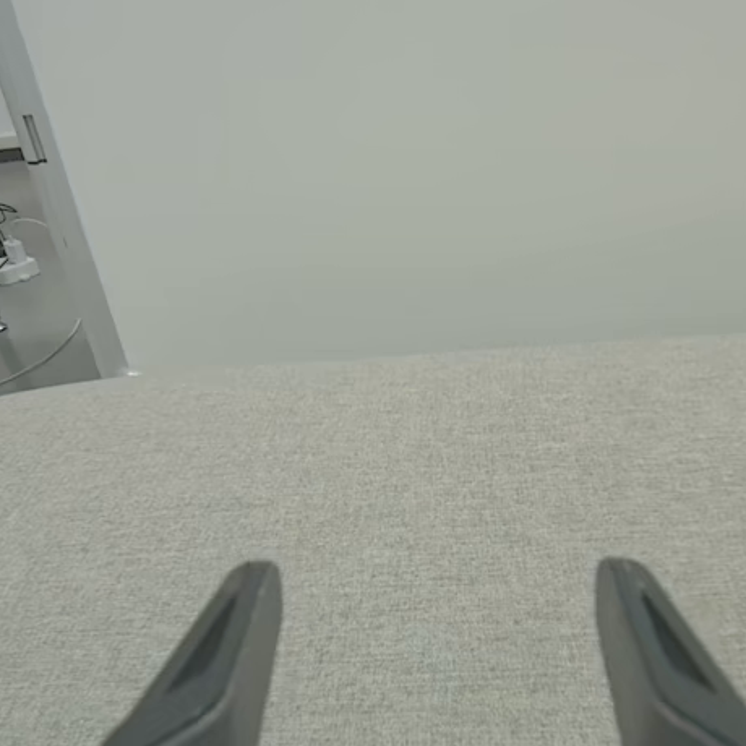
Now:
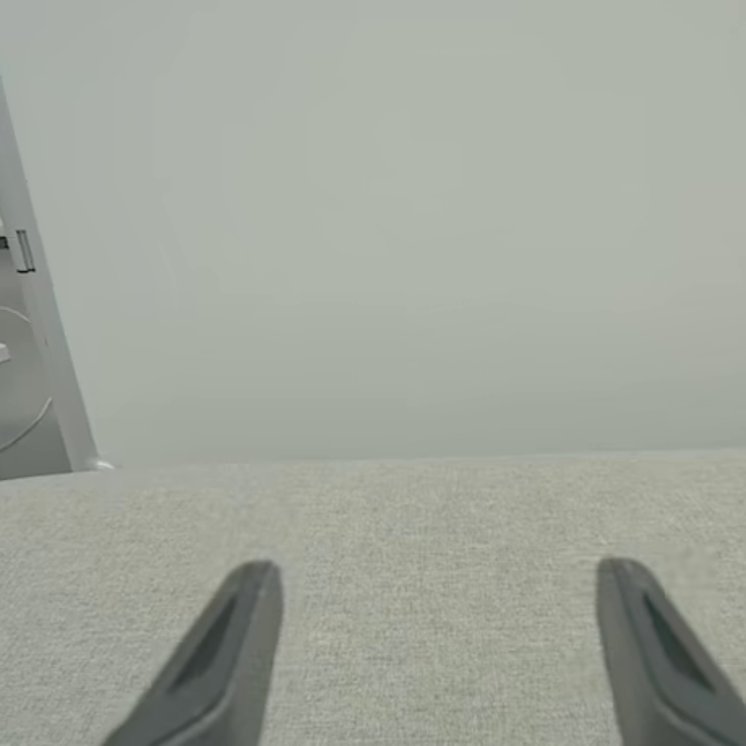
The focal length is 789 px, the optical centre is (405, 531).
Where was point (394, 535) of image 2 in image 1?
[456, 436]
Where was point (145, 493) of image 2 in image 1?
[173, 399]
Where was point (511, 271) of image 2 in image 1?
[574, 136]
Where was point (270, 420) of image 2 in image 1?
[307, 320]
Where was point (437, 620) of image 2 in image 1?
[511, 532]
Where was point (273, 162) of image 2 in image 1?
[300, 18]
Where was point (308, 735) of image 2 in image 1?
[368, 670]
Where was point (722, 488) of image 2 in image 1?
out of view
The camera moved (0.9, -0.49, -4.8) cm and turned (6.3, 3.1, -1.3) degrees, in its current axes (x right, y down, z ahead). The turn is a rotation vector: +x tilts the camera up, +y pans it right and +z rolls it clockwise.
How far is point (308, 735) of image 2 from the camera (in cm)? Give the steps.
Same point in image 1: (368, 670)
Lens distortion: small
Without the rotation = (368, 670) rotated by (-6.3, -3.1, 1.3) degrees = (319, 761)
Disparity in y = 761 − 735 = 26 px
Pixels from centre = 761 − 531 = 230 px
Depth = (focal length × move down − pixels from centre × move ahead) / disparity = (789 × (-0.49) − 230 × (-4.8)) / 26 = (-386.61 − (-1104)) / 26 = 717.39 / 26 = 27.6 cm
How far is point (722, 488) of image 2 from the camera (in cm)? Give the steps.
Same point in image 1: out of view, so can't triangulate
Estimated depth ≈ 41.8 cm
